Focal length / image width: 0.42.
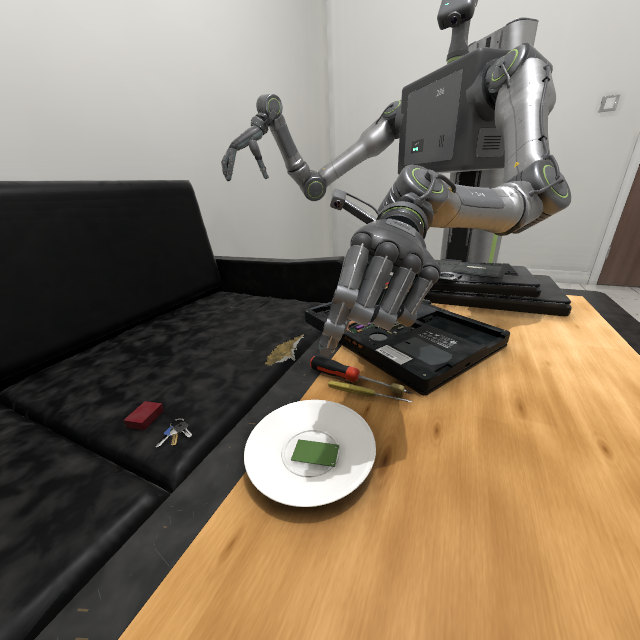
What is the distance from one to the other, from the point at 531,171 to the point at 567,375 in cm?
35.9

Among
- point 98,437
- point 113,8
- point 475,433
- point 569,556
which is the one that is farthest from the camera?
point 113,8

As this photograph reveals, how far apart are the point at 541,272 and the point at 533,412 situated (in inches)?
100.51

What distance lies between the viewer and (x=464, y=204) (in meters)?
0.423

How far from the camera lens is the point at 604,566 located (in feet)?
0.772

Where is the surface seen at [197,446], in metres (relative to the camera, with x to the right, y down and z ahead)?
(-0.226, 0.234, 0.540)

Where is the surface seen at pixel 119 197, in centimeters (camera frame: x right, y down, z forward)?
(-64.5, -39.4, 94.0)

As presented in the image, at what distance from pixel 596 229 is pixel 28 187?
123.12 inches

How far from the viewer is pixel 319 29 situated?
88.52 inches

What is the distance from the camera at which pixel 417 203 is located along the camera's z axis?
0.358m

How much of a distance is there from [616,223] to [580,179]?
1.331ft

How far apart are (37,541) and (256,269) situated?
1020mm

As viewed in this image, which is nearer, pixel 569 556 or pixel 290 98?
pixel 569 556

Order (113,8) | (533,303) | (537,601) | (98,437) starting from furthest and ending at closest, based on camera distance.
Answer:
(113,8) → (533,303) → (98,437) → (537,601)

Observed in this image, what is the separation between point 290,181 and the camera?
85.22 inches

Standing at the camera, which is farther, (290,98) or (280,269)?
(290,98)

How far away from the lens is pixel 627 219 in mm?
2059

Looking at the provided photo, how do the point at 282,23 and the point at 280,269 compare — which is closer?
the point at 280,269

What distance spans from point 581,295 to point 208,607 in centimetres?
97.2

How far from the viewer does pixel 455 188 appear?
418mm

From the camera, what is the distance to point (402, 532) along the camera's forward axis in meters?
0.265

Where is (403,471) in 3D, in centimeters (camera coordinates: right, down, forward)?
(9.2, 16.7, 32.1)

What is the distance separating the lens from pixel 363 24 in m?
2.238
